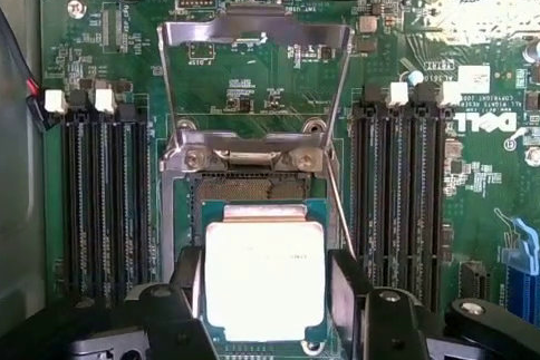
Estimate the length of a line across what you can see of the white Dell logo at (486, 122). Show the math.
Physical size ≈ 2.5 cm
Opposite edges: (456, 122), (517, 122)
Size in the image = 517 - 456 = 61 px
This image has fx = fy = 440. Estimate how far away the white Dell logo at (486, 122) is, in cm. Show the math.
Distance from the camera = focal length × physical size / size in the image = 440 × 2.5 / 61 = 18.0 cm
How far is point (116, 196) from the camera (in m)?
0.19
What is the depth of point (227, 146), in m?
0.19
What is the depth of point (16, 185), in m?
0.18
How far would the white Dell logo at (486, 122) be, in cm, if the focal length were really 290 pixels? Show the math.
Distance from the camera = focal length × physical size / size in the image = 290 × 2.5 / 61 = 11.9 cm
